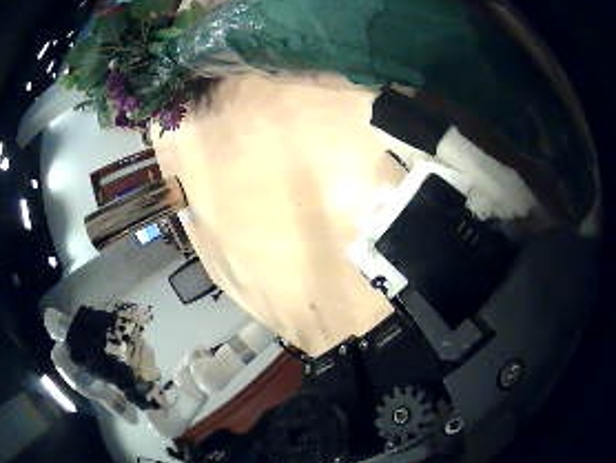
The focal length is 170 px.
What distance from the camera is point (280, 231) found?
16.7cm

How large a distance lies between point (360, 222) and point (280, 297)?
200mm

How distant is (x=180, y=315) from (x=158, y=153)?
81.59 inches

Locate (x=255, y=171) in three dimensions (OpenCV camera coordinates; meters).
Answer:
(-0.049, -0.056, 0.147)

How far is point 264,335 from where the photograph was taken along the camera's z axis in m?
0.468

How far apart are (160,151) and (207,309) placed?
81.63 inches

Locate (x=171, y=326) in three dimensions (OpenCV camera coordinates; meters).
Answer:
(-1.629, 1.204, 1.496)

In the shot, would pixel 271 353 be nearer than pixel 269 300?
No

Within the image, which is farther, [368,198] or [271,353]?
[271,353]

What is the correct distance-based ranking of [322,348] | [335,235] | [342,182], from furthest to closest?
1. [322,348]
2. [335,235]
3. [342,182]

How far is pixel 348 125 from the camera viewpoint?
80 mm

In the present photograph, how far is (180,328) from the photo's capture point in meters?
1.525

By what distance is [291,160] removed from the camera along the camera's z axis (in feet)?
0.380

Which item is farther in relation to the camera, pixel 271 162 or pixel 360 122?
pixel 271 162

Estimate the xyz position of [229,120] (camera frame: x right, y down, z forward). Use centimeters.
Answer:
(-7.7, -11.0, 13.5)

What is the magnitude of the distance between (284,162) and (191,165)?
9.57 inches

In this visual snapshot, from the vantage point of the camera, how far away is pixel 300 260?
0.554ft

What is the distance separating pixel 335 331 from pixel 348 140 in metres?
0.211

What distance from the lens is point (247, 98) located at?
4.29 inches

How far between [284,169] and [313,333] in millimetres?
245

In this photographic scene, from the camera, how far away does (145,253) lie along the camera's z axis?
66.62 inches

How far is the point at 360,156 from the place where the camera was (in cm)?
8.6

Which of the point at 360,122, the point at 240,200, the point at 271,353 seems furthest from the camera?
the point at 271,353
